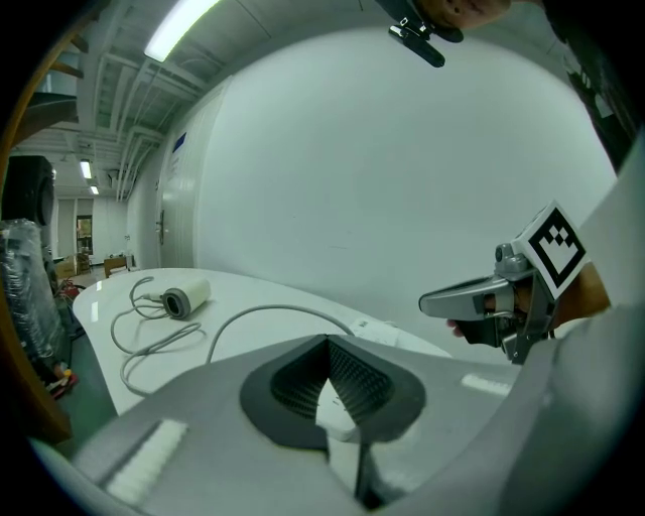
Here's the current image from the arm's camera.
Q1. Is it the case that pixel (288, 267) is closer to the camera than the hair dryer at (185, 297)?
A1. Nope

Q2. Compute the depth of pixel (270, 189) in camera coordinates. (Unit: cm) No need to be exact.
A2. Approximately 52 centimetres

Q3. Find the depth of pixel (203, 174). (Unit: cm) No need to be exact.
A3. Approximately 66 centimetres

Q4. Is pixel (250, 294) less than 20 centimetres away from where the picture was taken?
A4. Nope

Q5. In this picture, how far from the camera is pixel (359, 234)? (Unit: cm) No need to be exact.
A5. Approximately 44 centimetres

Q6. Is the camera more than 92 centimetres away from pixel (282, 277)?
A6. Nope

